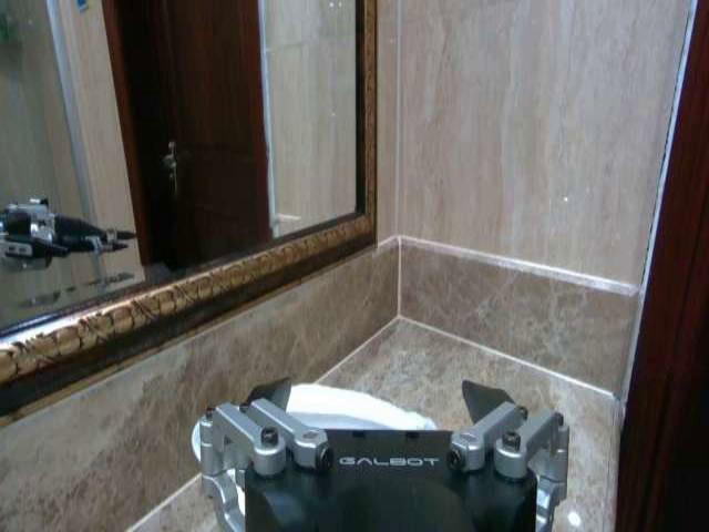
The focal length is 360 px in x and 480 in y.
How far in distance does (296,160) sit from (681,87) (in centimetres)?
66.1

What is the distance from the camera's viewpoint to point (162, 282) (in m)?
0.339

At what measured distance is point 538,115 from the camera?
1.715ft

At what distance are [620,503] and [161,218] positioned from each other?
1.478m

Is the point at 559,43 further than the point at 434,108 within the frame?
No

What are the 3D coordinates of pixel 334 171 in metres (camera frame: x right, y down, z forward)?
(-0.053, -0.158, 0.775)

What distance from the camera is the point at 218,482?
0.144 metres

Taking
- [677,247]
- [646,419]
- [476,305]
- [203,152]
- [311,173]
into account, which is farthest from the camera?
[203,152]

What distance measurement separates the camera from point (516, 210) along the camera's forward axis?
56.2cm

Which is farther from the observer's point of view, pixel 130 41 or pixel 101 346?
pixel 130 41

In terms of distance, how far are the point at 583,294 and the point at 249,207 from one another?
35.37 inches

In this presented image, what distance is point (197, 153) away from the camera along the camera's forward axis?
1244 mm

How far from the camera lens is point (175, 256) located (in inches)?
55.77

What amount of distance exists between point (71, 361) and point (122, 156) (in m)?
1.328

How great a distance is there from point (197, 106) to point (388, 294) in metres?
0.904

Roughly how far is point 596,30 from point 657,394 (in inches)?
14.58

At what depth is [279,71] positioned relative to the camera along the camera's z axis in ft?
2.653

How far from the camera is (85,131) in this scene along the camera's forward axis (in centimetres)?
153.8

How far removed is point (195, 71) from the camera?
3.839 feet

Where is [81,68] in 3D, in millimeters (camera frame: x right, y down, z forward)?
(-1128, -613, 1454)

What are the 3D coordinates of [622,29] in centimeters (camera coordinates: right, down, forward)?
(33.4, -22.8, 45.2)

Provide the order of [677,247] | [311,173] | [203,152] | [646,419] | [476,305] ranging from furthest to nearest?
[203,152], [311,173], [476,305], [646,419], [677,247]

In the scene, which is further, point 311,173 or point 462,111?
point 311,173
